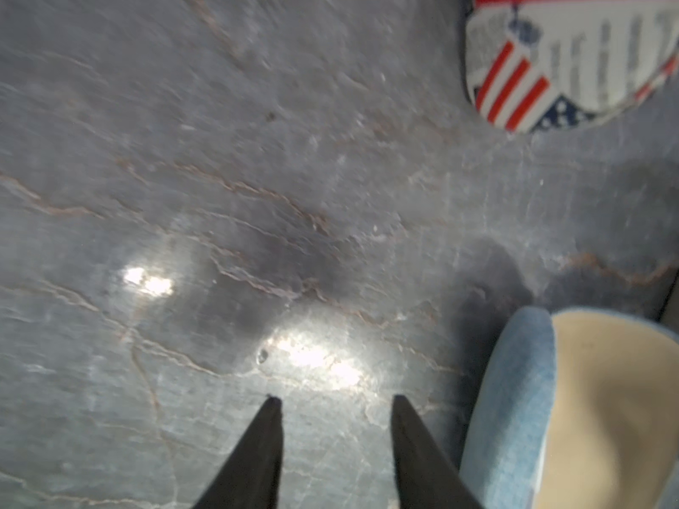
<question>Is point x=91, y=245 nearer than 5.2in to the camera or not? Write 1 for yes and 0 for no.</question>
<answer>1</answer>
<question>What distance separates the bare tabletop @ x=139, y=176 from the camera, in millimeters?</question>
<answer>94</answer>
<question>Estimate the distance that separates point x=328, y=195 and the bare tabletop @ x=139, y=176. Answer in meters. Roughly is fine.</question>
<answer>0.07</answer>
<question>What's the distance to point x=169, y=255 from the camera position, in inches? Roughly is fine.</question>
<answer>4</answer>
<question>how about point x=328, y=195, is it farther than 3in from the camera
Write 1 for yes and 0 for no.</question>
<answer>1</answer>
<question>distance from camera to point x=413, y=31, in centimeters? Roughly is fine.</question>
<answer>11</answer>
